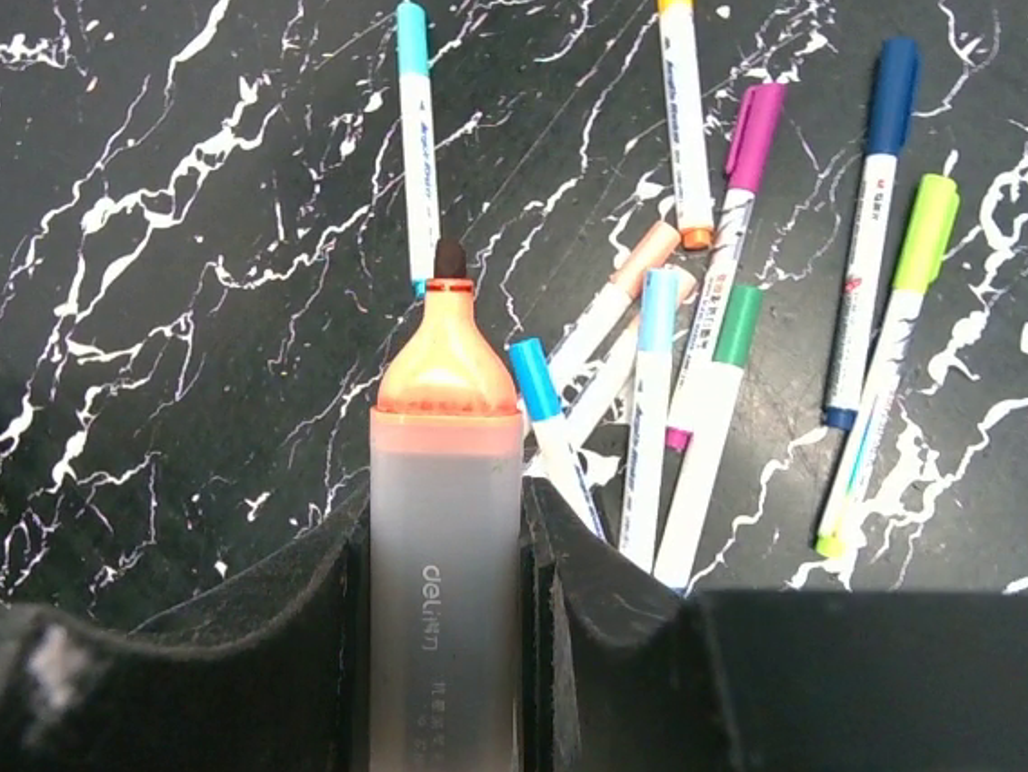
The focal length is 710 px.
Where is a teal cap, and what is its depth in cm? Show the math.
Position in the image: (738, 328)
Edge pixels: (729, 362), (749, 285)
Size in the image = sqrt((749 - 729)^2 + (362 - 285)^2) = 80 px
Real size ≈ 2.9 cm
Depth = focal length * real size / size in the image = 710 * 2.9 / 80 = 25.7 cm
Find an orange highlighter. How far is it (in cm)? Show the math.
Position in the image: (445, 418)
Edge pixels: (370, 536), (516, 537)
Size in the image = sqrt((516 - 370)^2 + (537 - 536)^2) = 146 px
Real size ≈ 2.5 cm
Depth = focal length * real size / size in the image = 710 * 2.5 / 146 = 12.2 cm
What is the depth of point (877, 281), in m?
0.26
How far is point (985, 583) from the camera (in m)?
0.25
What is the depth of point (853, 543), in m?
0.26
